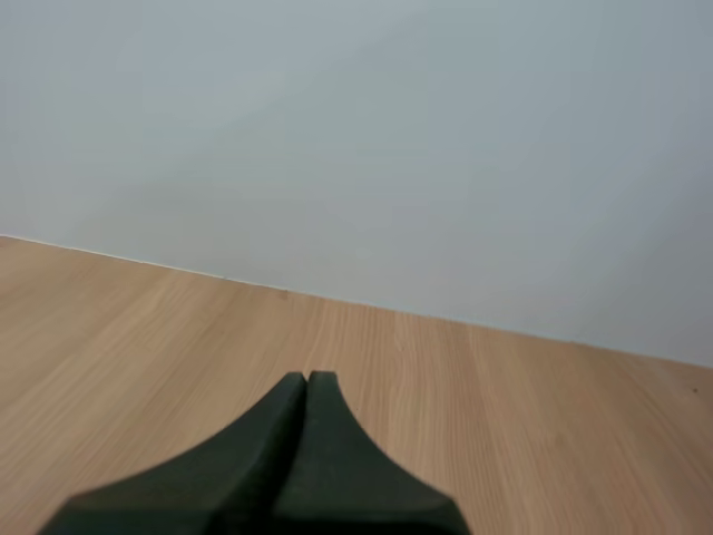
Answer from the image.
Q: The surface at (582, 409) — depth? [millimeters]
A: Its depth is about 395 millimeters.
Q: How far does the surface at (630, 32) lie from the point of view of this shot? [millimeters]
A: Somewhere near 369 millimeters.
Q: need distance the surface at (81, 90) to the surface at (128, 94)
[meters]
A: That's roughly 0.050 meters.
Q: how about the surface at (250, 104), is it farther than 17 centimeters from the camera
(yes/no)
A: Yes
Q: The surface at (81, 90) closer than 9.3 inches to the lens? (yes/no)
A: No
